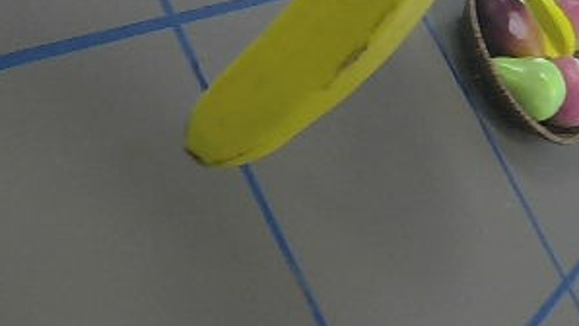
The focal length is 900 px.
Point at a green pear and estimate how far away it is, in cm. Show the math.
Location: (535, 82)
Endpoints: (519, 58), (555, 111)
Span in pixels = √((555 − 519)² + (111 − 58)²) = 64 px
Physical span ≈ 7.1 cm
Distance from the camera = focal length × physical span ÷ span in pixels = 900 × 7.1 ÷ 64 = 99.8 cm
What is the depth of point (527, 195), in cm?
100.6
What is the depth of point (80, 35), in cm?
65.3
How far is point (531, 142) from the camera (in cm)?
107.1
